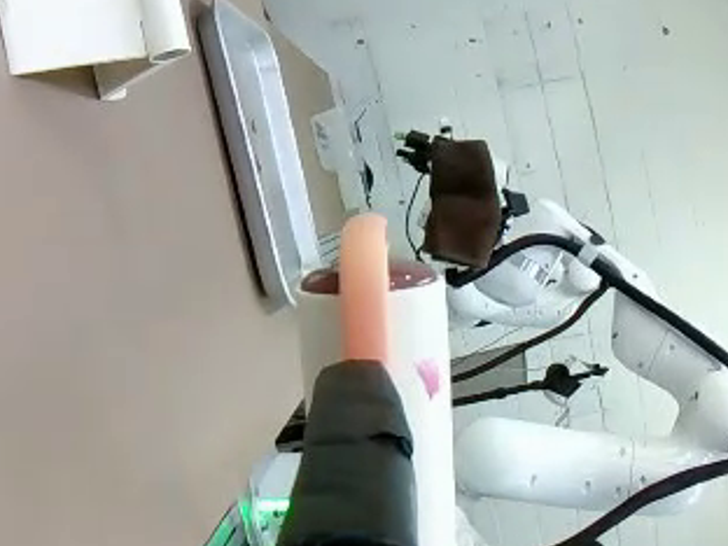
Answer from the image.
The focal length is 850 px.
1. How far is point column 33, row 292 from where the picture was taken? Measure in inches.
16.9 inches
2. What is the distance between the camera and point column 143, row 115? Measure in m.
0.659 meters
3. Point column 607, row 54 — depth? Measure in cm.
415.6 centimeters
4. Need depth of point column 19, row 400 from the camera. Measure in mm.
391 millimeters
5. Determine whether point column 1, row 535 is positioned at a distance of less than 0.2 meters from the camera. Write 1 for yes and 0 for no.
0
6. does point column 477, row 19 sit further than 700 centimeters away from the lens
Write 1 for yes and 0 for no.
0
